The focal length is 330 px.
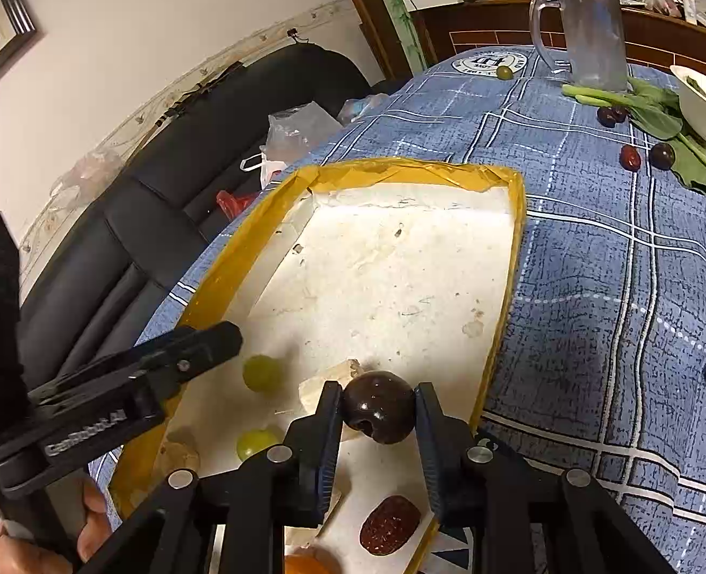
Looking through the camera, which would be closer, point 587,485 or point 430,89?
point 587,485

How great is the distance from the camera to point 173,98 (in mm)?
908

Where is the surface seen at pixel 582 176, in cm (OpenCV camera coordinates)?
(17.5, -9.0, 20.1)

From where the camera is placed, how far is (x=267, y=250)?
257mm

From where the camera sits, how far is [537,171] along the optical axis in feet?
0.722

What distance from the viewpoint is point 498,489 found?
60mm

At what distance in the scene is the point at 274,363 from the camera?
202 millimetres

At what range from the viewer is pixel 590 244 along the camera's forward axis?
16.3 cm

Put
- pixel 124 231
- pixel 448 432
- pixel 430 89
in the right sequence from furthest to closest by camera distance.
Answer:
1. pixel 124 231
2. pixel 430 89
3. pixel 448 432

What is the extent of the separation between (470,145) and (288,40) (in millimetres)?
1171

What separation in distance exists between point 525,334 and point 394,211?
0.138 meters

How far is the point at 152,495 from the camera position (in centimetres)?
5.5

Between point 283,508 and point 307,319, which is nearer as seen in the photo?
point 283,508

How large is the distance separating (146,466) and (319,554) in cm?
13.6

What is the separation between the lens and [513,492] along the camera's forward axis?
0.058 m

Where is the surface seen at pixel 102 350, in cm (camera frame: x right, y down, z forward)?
(-73.8, 17.1, 74.7)

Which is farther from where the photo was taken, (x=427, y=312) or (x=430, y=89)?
(x=430, y=89)

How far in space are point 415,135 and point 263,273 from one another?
0.687 ft

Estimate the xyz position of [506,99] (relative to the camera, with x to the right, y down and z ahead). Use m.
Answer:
(0.177, -0.227, 0.316)

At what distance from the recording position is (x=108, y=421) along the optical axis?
0.077 m

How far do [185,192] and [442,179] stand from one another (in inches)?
33.90

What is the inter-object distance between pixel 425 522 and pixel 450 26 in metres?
1.304

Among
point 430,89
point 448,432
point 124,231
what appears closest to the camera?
point 448,432
